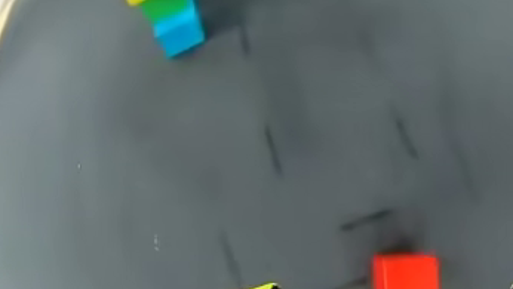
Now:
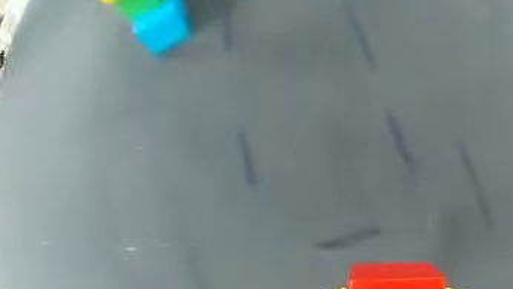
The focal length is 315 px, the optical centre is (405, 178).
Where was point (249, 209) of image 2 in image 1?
[277, 198]
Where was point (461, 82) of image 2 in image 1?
[451, 85]
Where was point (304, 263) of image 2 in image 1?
[329, 242]
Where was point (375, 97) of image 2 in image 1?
[382, 98]
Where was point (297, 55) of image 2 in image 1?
[311, 61]
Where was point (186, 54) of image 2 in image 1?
[202, 57]
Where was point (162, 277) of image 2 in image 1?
[189, 268]
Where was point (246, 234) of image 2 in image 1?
[275, 220]
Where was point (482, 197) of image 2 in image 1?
[473, 180]
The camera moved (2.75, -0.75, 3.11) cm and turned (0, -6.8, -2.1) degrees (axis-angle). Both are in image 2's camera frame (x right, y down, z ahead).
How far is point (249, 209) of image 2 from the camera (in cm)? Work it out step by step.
Same point in image 1: (277, 198)
Lens distortion: too large to triangulate
Estimated depth ≈ 15.1 cm
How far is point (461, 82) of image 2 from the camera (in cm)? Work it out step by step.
Same point in image 1: (451, 85)
Lens distortion: too large to triangulate
Estimated depth ≈ 18.3 cm
